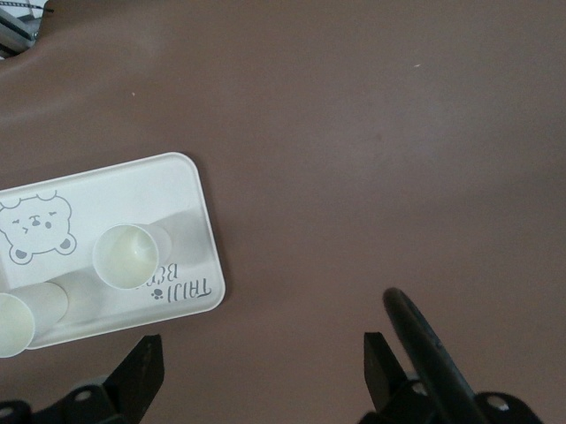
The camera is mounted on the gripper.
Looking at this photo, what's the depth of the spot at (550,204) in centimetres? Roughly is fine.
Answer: Approximately 47 cm
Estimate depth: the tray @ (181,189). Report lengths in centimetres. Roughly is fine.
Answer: Approximately 46 cm
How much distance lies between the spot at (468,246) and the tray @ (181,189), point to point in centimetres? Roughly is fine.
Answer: Approximately 41 cm
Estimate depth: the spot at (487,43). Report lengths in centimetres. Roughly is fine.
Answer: Approximately 46 cm
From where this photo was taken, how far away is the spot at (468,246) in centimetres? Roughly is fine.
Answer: Approximately 48 cm
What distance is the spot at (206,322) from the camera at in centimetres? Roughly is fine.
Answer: Approximately 48 cm
